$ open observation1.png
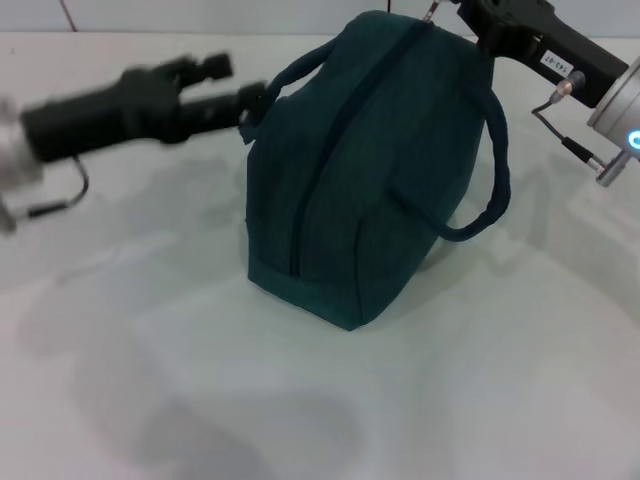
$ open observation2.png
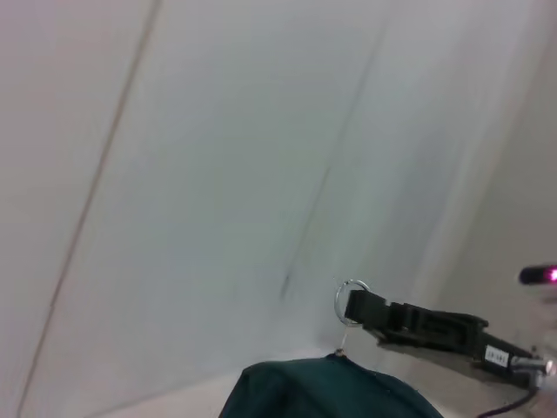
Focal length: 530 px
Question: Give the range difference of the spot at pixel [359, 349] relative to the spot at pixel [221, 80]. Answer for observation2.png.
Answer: 602 mm

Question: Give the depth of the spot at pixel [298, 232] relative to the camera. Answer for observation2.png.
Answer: 685 mm

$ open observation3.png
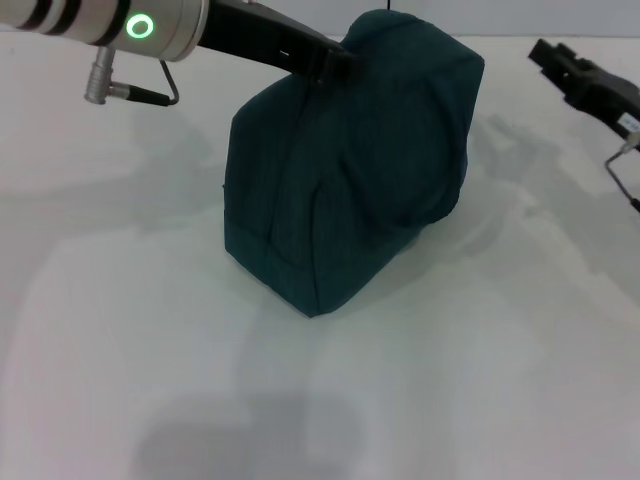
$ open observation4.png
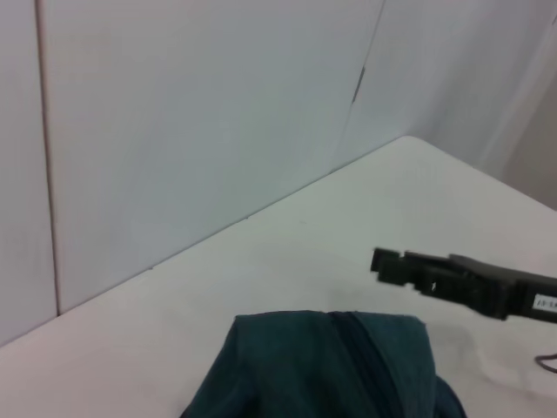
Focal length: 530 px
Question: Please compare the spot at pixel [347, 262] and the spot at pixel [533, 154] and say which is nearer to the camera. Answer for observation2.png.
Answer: the spot at pixel [347, 262]

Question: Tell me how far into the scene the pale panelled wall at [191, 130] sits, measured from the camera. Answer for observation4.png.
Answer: 432 mm

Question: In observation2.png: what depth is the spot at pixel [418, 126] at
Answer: 864 mm

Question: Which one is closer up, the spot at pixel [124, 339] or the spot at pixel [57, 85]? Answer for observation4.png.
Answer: the spot at pixel [57, 85]

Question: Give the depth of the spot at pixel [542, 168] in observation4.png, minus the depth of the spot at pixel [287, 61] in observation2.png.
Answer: 820 mm

